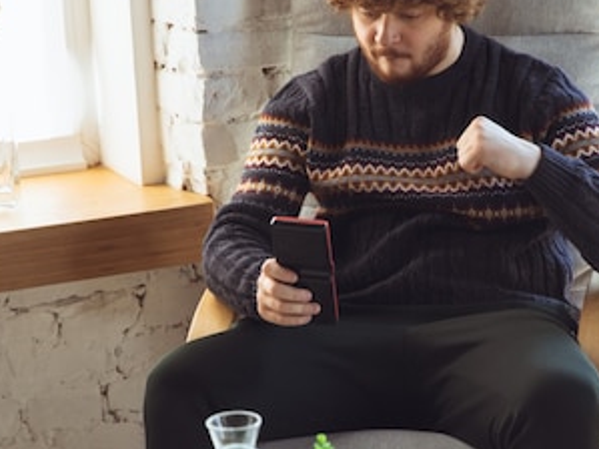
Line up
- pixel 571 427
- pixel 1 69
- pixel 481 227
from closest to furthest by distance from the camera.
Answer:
pixel 571 427 → pixel 481 227 → pixel 1 69

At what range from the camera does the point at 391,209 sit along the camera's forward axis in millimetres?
2554

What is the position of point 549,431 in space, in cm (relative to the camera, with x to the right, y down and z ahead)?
(31, 26, 212)

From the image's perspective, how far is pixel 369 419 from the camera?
7.89ft

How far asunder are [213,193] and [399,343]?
609 millimetres

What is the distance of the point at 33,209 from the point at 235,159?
1.14ft

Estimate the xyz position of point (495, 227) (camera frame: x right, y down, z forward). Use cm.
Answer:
(29, 0, 252)

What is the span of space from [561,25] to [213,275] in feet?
2.23

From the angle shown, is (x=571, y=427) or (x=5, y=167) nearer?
(x=571, y=427)

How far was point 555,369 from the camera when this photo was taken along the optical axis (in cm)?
217

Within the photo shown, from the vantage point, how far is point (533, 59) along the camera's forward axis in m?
2.57

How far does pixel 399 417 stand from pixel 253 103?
720mm

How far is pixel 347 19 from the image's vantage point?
276 centimetres

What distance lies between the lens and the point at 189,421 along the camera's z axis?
92.1 inches

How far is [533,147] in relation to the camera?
7.74 ft

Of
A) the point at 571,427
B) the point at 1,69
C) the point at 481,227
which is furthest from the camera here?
the point at 1,69

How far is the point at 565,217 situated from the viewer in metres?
2.37

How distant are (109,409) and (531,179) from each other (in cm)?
98

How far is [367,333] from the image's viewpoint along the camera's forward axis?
2.43 m

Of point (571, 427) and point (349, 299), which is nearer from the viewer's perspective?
point (571, 427)

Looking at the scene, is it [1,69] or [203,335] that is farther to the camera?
[1,69]

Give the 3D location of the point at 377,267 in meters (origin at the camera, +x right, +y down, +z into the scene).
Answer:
(0.12, 0.06, 2.54)

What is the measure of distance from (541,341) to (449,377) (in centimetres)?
14
